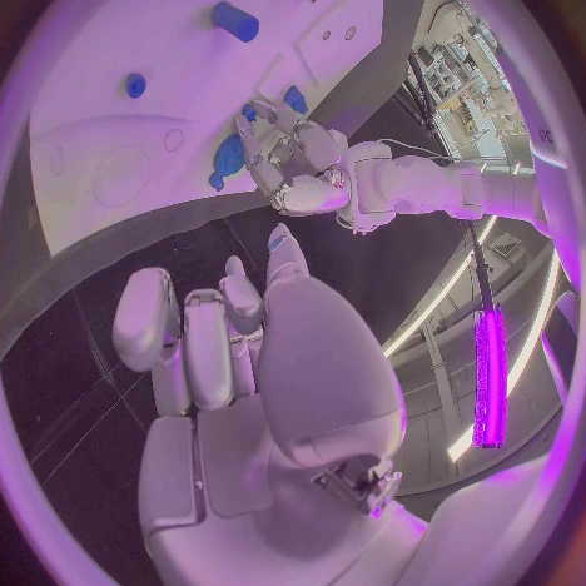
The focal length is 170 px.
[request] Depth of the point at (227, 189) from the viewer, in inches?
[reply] It's about 11.5 inches away.
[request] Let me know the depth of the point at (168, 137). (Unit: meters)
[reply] The camera is 0.114 meters from the point at (168, 137).
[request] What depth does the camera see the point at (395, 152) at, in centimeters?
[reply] It's about 55.3 centimeters away.
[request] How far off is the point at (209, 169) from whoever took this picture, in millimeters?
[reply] 208 millimeters from the camera.
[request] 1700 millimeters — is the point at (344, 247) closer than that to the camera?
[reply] Yep.
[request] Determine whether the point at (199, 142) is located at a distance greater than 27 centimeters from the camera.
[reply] Nope.
